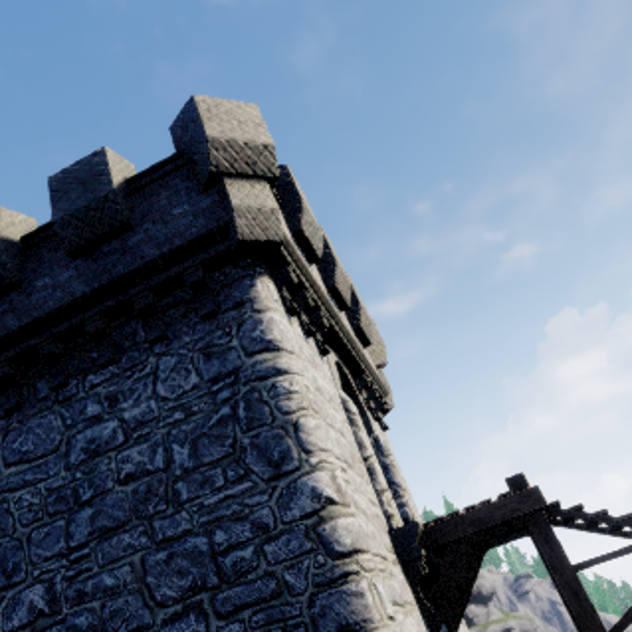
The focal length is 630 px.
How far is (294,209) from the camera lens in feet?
42.8

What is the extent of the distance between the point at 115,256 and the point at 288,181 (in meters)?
4.24

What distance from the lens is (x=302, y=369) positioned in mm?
10043

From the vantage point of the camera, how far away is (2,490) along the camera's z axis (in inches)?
403

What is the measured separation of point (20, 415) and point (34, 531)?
6.91 ft

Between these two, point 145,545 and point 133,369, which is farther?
point 133,369

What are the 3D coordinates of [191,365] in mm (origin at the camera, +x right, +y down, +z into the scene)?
(-2070, 809, 10176)

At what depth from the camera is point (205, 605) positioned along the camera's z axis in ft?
28.1

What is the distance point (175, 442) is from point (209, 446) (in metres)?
0.59

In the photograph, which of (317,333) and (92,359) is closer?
(92,359)

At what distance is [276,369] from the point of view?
9.75 m

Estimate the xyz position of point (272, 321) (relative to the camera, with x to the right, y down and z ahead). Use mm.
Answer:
(-748, 96, 10196)

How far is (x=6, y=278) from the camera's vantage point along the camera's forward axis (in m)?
11.2

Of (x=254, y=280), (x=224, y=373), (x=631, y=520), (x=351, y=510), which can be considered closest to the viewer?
(x=351, y=510)

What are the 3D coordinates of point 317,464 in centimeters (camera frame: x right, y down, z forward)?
(-2, 208, 902)

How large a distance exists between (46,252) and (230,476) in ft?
18.9

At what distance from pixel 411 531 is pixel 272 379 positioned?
11.8ft

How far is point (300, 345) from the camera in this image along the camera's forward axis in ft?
35.8

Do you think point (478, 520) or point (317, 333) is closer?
point (478, 520)

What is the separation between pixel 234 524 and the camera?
8913 millimetres

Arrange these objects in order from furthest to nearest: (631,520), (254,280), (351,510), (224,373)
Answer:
(631,520), (254,280), (224,373), (351,510)

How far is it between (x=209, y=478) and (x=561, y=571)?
6473 mm

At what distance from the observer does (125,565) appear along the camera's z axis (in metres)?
9.11
